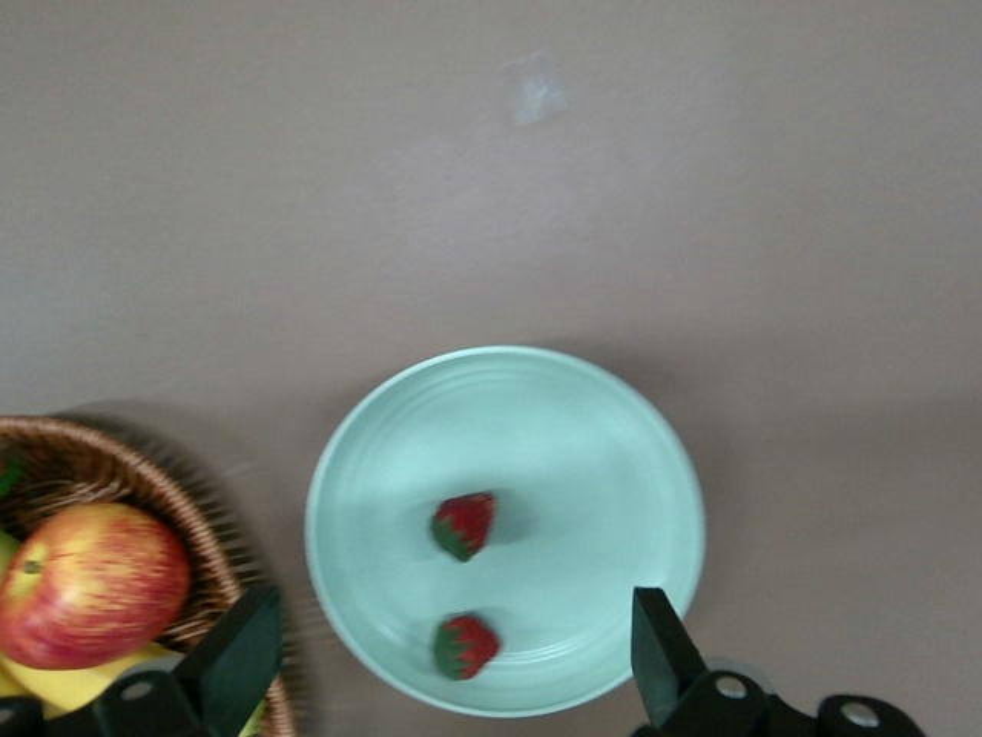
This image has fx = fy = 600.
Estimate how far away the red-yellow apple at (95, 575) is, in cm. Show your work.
True size: about 7.2 cm
Edge pixels: (95, 504), (95, 665)
Size in the image = 665 - 504 = 161 px
Distance from the camera = focal length * true size / size in the image = 600 * 7.2 / 161 = 26.8 cm
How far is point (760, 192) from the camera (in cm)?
28.9
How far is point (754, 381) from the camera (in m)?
0.30
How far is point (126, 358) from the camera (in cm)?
31.3
